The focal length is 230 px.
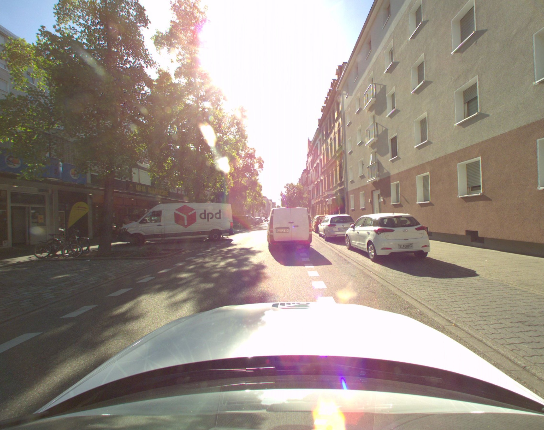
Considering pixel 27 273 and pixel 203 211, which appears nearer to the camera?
pixel 27 273

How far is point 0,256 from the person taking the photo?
1112 centimetres

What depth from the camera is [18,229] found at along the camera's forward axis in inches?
588

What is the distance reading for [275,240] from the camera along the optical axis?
9792mm

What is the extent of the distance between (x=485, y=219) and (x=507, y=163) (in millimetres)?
1925

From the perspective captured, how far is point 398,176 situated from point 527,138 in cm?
733

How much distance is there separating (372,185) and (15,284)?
18.3 metres

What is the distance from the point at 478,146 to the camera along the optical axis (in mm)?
7713

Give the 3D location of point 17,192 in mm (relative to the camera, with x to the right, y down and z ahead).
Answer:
(-13770, -1199, 13662)

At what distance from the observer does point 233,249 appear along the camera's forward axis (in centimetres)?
1105

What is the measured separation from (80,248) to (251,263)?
309 inches

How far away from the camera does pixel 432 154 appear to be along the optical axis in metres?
10.2

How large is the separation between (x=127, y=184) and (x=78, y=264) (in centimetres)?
1185

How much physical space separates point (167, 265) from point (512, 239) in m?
11.2

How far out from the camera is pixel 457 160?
8.71 meters

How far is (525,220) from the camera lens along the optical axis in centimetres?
619

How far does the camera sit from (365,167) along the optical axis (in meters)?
18.7

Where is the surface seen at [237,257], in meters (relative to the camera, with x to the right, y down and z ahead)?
(-1.25, 1.55, 8.75)

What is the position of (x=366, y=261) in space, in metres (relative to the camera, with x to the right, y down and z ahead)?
(2.97, 1.43, 7.08)

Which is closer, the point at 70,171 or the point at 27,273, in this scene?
the point at 27,273

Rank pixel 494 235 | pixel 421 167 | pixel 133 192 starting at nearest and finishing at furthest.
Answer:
pixel 494 235 < pixel 421 167 < pixel 133 192

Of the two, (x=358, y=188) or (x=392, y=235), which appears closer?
(x=392, y=235)

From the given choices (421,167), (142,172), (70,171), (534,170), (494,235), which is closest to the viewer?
(534,170)
